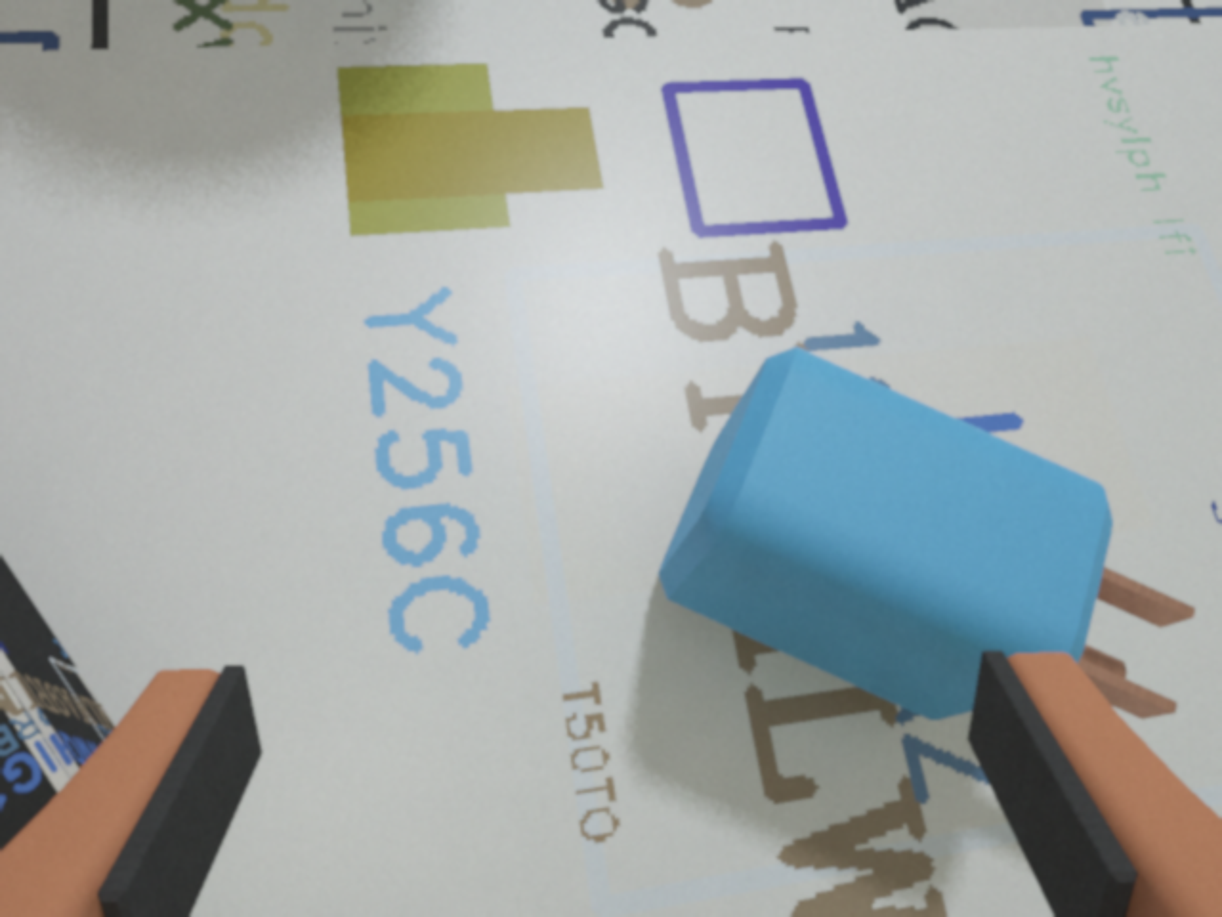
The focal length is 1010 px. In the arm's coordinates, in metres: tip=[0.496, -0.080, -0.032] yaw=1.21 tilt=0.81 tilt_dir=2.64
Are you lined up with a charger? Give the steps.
Charger: pixel (898, 543)
Spot straight below the gripper: (571, 741)
Offset right in the image ≈ 0.033 m
Offset up in the image ≈ 0.017 m
Image right, in the arm's axes = (cos(yaw), sin(yaw)) = (cos(1.21), sin(1.21)) = (0.353, 0.936)
Image up, in the arm's axes = (-sin(yaw), cos(yaw)) = (-0.936, 0.353)
Move = offset right × image right + offset up × image up = 0.033 × (0.353, 0.936) + 0.017 × (-0.936, 0.353) = (-0.004, 0.037) m
Target = tip + move = (0.496, -0.080) + (-0.004, 0.037) = (0.492, -0.043) m
Distance to move = √((-0.004)² + 0.037²) = 0.037 m
Lined up (within 0.02 m)? 0.037 ≥ 0.02, so no
